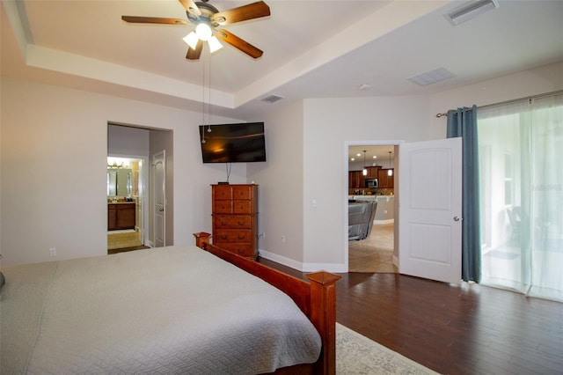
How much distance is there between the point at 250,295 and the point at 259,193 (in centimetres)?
382

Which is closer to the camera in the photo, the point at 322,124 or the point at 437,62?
the point at 437,62

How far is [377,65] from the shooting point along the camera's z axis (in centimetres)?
314

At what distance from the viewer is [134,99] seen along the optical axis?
4.30 metres

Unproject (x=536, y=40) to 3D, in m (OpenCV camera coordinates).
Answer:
(2.57, -1.49, 2.68)

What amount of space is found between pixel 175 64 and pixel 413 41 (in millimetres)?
2944

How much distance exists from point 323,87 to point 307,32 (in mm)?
1014

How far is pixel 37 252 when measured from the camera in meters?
3.57

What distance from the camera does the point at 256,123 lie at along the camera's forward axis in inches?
189

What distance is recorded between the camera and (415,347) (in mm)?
2215

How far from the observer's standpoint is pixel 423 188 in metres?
3.96

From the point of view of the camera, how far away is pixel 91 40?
9.98ft

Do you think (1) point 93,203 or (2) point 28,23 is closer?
(2) point 28,23

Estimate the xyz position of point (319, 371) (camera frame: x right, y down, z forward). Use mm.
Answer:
(214, 1031, 1484)

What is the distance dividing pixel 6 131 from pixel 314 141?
4.16m

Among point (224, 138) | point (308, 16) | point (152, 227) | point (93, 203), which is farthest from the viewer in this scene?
point (152, 227)

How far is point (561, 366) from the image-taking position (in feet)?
6.57

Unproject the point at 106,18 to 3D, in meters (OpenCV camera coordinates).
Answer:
(-1.74, -1.68, 2.65)

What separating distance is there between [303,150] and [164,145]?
289cm

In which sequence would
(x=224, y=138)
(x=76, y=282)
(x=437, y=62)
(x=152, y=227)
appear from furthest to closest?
(x=152, y=227)
(x=224, y=138)
(x=437, y=62)
(x=76, y=282)

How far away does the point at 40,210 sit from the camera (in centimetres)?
360

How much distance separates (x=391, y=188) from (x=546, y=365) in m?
10.4

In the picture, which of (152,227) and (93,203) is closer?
(93,203)
